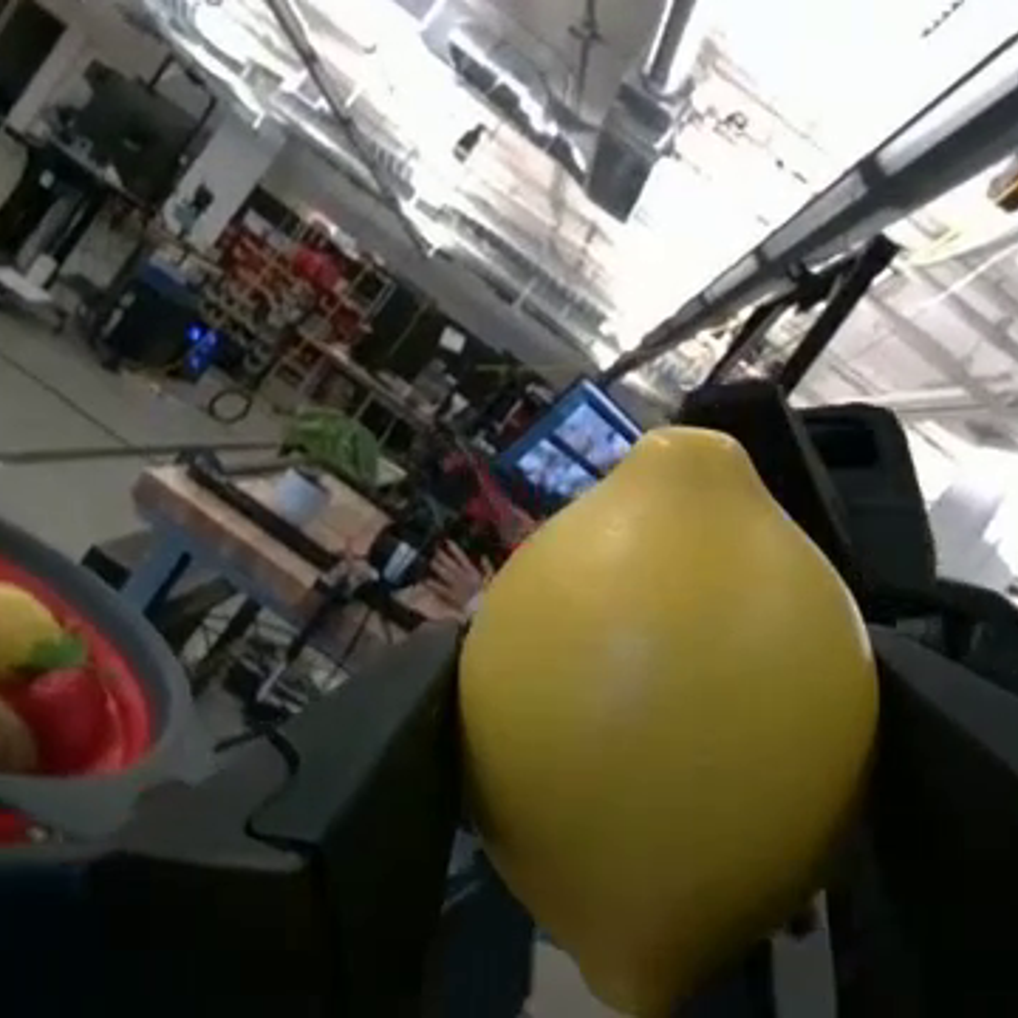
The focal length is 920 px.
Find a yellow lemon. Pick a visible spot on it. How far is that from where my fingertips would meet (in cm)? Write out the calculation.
Where the fingertips would meet: at (648, 678), depth ≈ 11.0 cm
Yellow lemon: at (674, 705), depth ≈ 8.4 cm
Ahead = object depth − fingertip depth = 8.4 − 11.0 = -2.6 cm
Right of the fingertips ≈ 0.0 cm
Down from the fingertips ≈ -0.2 cm
Total distance = √(ahead² + right² + down²) = √((-2.6)² + 0.0² + (-0.2)²) = 2.6 cm
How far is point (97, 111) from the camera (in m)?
5.299
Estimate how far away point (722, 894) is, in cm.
8.6
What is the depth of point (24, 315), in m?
5.260
